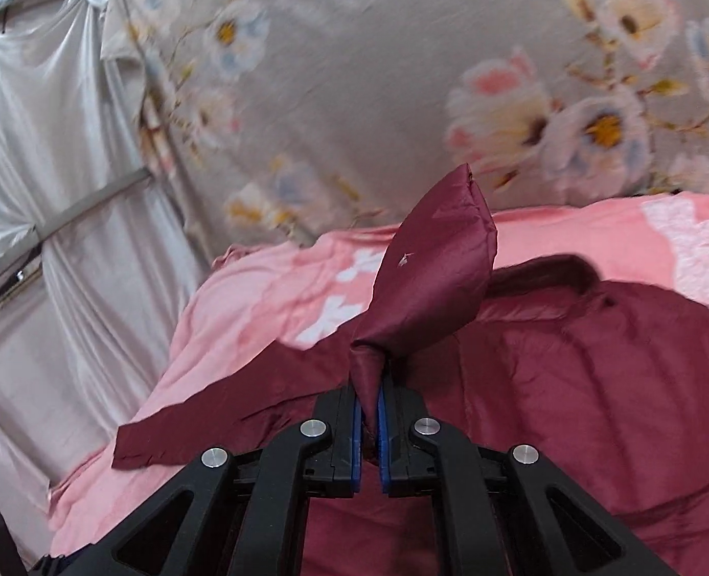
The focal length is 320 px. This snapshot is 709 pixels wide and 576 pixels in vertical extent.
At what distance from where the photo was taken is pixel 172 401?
1.656 feet

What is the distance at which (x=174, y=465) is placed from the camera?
0.36m

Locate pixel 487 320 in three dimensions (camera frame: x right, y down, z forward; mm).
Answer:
(156, 38, 347)

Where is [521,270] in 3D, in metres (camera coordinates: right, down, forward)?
(0.194, -0.021, 0.333)

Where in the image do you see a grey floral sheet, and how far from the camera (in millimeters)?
(366, 72), 391 millimeters

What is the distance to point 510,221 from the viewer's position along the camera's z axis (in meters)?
0.50

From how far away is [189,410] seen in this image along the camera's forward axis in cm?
46.0

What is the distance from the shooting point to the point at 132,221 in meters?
0.59

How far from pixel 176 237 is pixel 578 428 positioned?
836 mm

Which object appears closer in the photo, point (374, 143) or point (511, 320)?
point (511, 320)

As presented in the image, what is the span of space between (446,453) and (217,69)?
67.1 cm

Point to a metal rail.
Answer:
(89, 205)

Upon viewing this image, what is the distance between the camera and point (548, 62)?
0.924 feet

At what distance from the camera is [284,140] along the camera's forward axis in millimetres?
546

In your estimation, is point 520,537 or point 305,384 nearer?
point 520,537

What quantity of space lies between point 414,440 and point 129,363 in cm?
72.6

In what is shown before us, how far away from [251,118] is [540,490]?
25.71 inches

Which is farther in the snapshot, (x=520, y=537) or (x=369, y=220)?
(x=369, y=220)

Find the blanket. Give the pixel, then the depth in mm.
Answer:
[264,301], 589 mm

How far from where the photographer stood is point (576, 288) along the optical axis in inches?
11.65
